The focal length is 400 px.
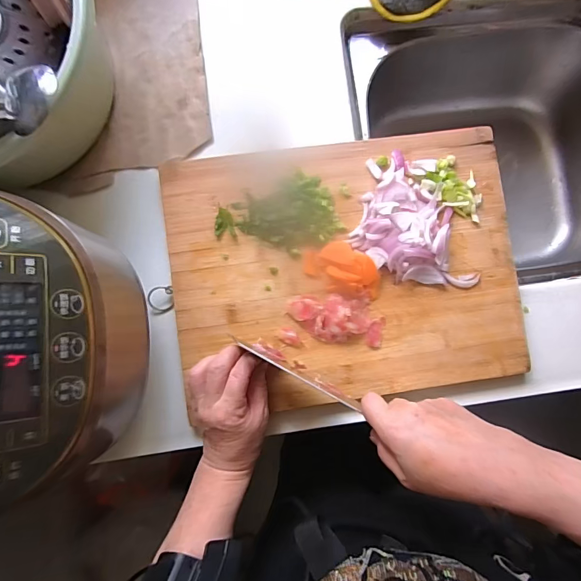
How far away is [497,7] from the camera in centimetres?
49.5

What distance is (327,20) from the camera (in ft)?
1.666

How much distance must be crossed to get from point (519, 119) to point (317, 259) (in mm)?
487

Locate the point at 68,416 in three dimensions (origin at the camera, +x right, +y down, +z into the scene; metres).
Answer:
(-0.150, 0.089, 0.300)

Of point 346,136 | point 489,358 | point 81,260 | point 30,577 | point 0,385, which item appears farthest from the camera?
point 30,577

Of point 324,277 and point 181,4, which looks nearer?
point 324,277

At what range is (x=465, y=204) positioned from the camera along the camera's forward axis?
0.442 metres

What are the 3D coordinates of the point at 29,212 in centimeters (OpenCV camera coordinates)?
(-18.0, -5.4, 31.5)

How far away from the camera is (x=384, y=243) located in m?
0.436

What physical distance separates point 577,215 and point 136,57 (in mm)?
713

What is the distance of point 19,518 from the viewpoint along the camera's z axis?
2.563 ft

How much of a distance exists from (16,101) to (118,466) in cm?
83.0

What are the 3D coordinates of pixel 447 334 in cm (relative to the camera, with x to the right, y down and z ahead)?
(18.5, 5.1, 43.6)

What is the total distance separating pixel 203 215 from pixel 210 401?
0.682 feet

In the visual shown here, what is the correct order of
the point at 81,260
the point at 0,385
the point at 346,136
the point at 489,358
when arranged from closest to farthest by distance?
the point at 0,385
the point at 81,260
the point at 489,358
the point at 346,136

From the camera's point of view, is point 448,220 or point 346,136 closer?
point 448,220

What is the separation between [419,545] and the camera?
341 mm

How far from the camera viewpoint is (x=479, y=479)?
10.28 inches

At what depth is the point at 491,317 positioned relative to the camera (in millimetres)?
433

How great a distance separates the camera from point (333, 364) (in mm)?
447

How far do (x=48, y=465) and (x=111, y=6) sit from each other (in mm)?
507

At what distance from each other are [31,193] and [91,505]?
0.695m

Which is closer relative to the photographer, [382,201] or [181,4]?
[382,201]
